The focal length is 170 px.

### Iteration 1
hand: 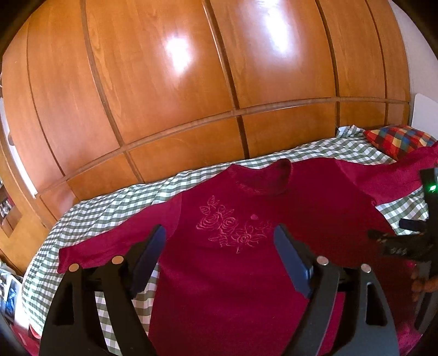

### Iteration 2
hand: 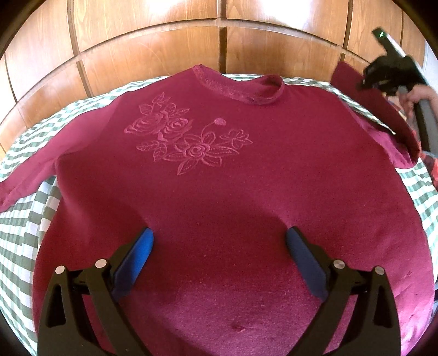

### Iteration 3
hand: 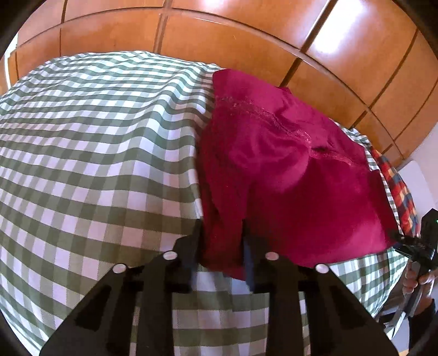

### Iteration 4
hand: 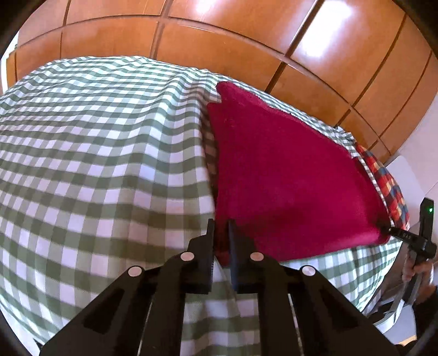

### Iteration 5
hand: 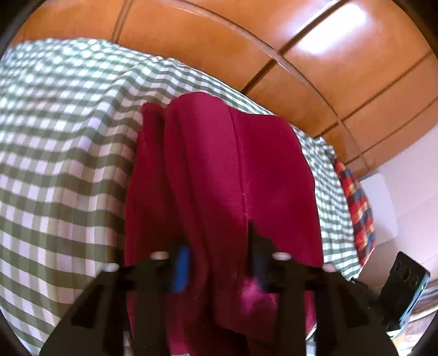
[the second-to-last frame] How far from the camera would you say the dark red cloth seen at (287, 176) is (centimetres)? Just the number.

17.7

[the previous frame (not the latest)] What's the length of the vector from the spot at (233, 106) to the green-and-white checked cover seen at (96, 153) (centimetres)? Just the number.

18.1

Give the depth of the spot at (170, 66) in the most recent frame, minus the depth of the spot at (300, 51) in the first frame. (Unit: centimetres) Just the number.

-8.8

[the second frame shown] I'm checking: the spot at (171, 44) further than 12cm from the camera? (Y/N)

Y

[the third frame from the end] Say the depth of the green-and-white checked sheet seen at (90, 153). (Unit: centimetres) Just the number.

13.6

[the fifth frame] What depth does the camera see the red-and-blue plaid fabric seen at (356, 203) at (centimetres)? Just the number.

49.1

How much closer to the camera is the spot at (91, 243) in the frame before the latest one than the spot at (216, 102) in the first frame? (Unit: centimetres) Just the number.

36.5

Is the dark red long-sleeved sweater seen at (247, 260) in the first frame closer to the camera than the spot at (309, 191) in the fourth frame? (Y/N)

N

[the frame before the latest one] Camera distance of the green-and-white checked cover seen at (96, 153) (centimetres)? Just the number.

14.3

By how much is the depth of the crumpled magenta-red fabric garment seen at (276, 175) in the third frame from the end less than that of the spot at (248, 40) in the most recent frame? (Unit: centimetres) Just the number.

15.1

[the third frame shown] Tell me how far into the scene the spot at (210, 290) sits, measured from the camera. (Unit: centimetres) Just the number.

10.2

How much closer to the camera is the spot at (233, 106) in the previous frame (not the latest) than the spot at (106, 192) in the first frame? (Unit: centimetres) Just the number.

38.6

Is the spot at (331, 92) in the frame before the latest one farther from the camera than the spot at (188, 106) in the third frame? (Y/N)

Y

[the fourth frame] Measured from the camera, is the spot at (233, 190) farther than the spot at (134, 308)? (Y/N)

Y

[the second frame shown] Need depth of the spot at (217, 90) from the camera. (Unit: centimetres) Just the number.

18.1

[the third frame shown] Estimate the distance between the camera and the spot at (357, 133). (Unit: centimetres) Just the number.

53.1

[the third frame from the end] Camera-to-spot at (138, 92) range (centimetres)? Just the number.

21.1

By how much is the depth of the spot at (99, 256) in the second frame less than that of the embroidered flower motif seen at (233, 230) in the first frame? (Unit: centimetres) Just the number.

19.2

